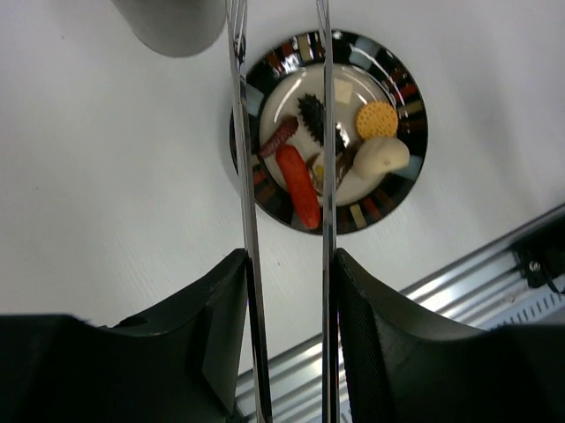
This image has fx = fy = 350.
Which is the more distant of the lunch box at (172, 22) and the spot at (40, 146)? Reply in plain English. For the lunch box at (172, 22) versus the spot at (40, 146), the deeper object is the spot at (40, 146).
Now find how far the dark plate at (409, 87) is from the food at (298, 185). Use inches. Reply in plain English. The food at (298, 185) and the dark plate at (409, 87) are 6.6 inches apart.
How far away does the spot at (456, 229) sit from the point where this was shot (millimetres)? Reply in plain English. Measured from the camera, the spot at (456, 229) is 441 millimetres away.
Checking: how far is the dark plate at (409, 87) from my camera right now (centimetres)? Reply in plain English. The camera sees the dark plate at (409, 87) at a depth of 38.5 centimetres.
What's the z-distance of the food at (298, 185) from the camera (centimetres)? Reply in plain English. From the lens, the food at (298, 185) is about 36.8 centimetres away.
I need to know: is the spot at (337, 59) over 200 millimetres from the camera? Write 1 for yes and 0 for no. 1
